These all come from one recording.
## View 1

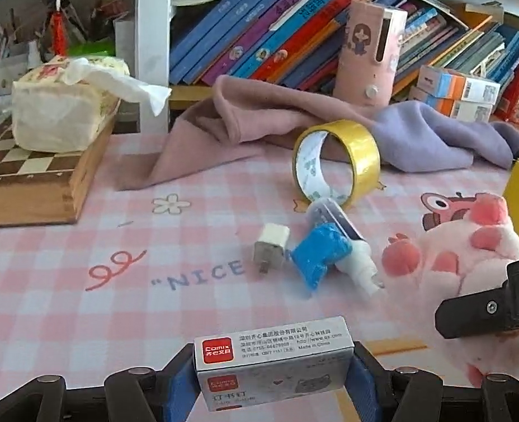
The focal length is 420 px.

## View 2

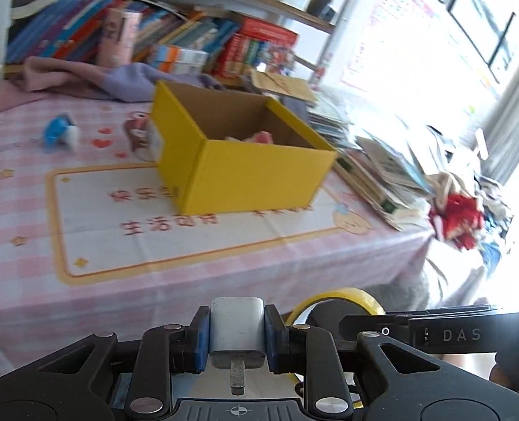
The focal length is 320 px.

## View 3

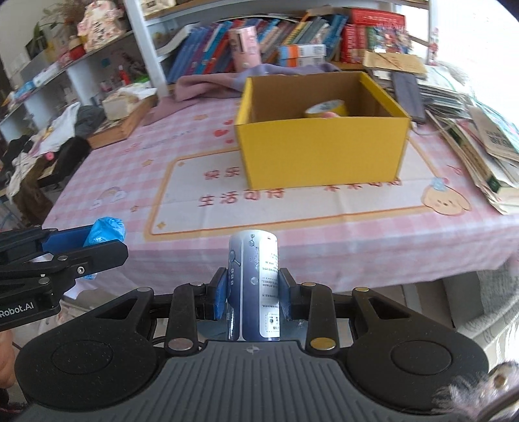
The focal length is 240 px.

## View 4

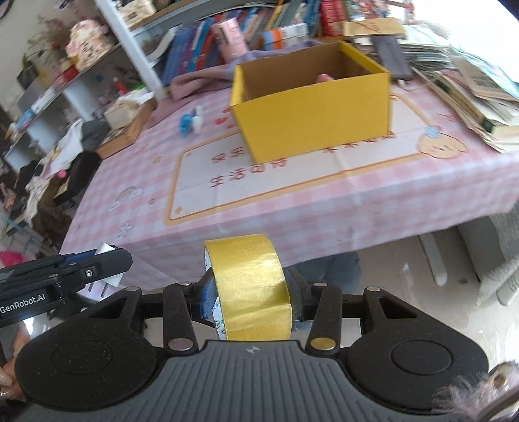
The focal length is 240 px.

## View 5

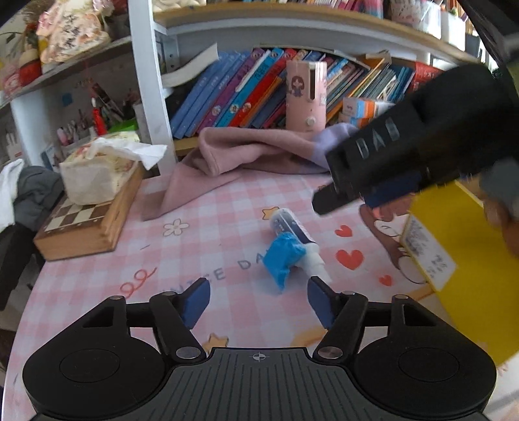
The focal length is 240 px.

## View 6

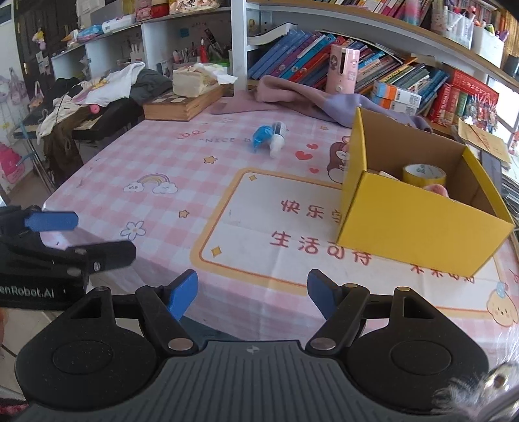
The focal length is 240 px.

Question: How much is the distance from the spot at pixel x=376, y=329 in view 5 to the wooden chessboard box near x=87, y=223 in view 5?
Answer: 36.9 centimeters.

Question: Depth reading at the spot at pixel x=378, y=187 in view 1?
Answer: 49.0 centimeters.

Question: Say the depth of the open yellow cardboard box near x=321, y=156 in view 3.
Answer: 32.2 centimeters.

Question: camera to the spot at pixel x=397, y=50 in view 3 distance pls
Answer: 56.0 centimeters.

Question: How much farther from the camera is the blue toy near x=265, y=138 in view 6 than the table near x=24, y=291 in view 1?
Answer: 14.9 centimeters.

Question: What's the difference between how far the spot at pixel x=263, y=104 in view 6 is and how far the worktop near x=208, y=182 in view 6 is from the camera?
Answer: 21.5 centimeters.

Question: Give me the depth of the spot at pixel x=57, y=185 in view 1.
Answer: 35.3 centimeters.

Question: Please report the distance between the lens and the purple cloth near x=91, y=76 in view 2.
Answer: 57.2 centimeters.

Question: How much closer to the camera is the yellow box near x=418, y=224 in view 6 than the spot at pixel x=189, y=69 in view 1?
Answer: 37.8 centimeters.

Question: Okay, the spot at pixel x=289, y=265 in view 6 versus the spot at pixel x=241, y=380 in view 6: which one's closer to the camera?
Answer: The spot at pixel x=241, y=380 in view 6.

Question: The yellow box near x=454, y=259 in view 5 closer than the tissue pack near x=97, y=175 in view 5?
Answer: Yes.

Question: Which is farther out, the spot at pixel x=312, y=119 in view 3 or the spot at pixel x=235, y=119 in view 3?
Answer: The spot at pixel x=235, y=119 in view 3.

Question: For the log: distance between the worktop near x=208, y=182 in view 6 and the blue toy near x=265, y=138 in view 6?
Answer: 14.4 centimeters.

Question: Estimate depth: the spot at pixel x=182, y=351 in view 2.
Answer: 8.6 centimeters.

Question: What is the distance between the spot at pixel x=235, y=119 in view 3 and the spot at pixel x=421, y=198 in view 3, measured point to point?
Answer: 44.7 centimeters.

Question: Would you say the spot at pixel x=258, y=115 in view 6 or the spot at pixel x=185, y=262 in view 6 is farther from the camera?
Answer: The spot at pixel x=258, y=115 in view 6.

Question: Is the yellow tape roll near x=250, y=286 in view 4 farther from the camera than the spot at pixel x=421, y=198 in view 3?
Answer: No.

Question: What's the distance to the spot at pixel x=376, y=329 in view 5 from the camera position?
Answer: 19.5 centimeters.

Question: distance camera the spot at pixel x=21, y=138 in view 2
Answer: 41.9 centimeters.

